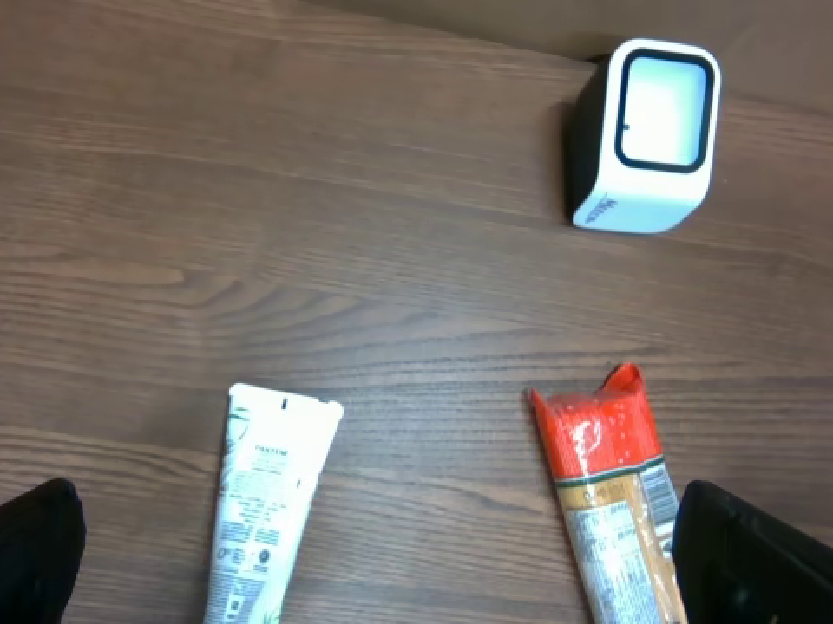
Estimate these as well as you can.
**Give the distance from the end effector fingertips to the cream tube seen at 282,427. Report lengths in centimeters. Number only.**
28.3

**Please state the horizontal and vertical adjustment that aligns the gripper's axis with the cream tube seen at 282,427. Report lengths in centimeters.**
left 5.9 and down 15.7

